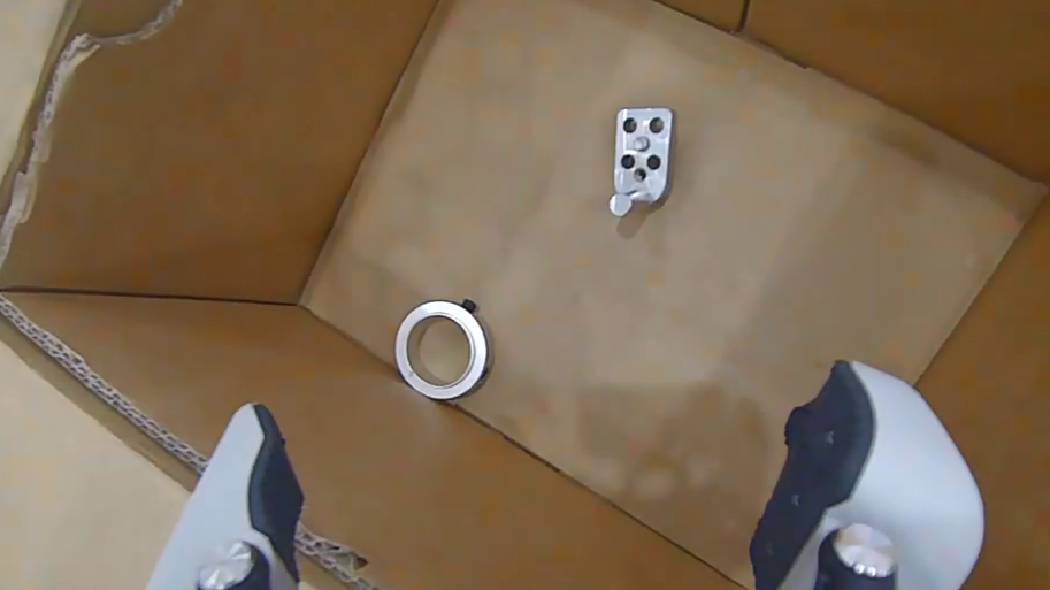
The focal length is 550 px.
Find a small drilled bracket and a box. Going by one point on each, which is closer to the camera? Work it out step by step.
Small drilled bracket: pixel (642, 130), depth ≈ 24.0 cm
Box: pixel (222, 79), depth ≈ 19.8 cm
Comparison: 19.8 < 24.0
Closer: box
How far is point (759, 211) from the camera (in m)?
0.247
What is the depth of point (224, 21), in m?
0.186
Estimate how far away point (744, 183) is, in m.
0.248
